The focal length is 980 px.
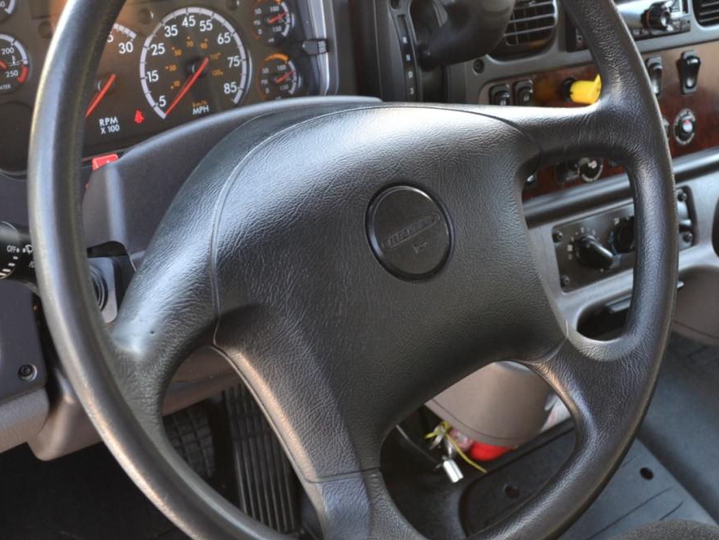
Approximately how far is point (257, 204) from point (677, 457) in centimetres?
139

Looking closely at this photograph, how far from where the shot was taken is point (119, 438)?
672 mm

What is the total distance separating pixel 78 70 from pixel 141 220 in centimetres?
31

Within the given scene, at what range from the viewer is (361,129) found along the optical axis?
919 mm

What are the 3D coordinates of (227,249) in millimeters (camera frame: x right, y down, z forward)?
(-108, -17, 810)

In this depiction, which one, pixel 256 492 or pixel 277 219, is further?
pixel 256 492

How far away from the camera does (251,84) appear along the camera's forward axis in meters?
1.25

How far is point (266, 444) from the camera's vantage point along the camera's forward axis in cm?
171

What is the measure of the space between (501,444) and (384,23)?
0.65 m

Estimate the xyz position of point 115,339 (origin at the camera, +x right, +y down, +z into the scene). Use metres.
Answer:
(-0.18, 0.05, 0.74)

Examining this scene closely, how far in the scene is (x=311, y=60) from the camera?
4.22 ft

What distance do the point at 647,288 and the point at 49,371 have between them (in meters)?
0.67

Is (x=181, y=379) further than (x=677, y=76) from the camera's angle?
No

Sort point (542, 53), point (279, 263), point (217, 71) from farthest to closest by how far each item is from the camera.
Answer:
point (542, 53), point (217, 71), point (279, 263)

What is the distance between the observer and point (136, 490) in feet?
5.65

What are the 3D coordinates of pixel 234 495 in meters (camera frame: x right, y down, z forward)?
(-0.21, 0.39, 1.70)

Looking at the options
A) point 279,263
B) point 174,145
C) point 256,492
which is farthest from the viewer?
point 256,492

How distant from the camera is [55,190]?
2.23ft

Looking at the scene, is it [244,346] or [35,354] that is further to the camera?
[35,354]

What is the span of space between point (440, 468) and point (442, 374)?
3.18ft

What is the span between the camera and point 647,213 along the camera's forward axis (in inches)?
40.4

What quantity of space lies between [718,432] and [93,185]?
144 cm

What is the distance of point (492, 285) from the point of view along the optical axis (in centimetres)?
94
